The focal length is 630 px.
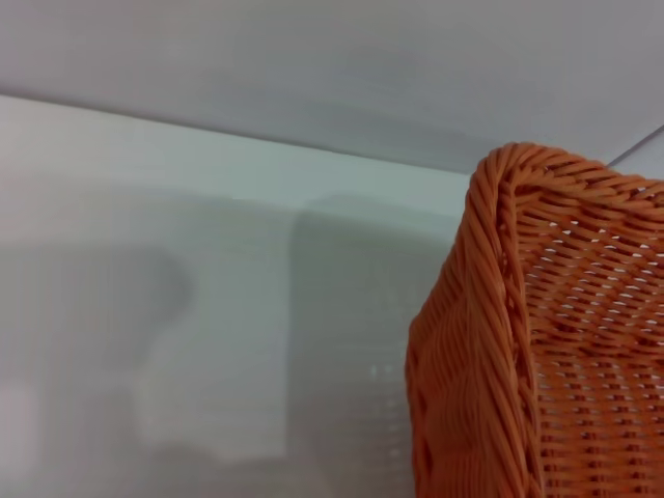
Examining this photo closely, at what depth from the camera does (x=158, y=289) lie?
0.29 metres

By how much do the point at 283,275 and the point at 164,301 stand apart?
2.48 inches

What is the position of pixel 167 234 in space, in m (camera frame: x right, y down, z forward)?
(-0.075, -0.008, 0.302)

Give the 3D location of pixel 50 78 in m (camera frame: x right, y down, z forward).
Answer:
(-0.128, -0.081, 0.298)

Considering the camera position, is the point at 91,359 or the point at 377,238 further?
the point at 377,238

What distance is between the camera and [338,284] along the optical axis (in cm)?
33.3

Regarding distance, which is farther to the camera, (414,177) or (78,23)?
(414,177)

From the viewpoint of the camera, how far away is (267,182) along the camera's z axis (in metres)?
0.34

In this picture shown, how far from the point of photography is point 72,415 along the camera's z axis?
24.7 centimetres

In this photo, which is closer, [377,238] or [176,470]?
[176,470]

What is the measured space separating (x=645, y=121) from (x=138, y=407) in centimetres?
32.4

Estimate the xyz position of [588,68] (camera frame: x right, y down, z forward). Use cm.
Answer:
(13.5, -9.4, 32.8)

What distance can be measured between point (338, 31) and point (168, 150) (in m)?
0.10

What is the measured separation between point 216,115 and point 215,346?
12.3 cm

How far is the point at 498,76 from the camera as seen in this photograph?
32.5 cm

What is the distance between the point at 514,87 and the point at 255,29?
5.58 inches

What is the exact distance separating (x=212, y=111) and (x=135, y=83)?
0.132ft

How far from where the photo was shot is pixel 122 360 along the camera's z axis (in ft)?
0.87

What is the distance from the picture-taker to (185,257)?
0.30 metres

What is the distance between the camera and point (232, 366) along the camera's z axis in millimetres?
284

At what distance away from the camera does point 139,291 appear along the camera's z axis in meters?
0.28
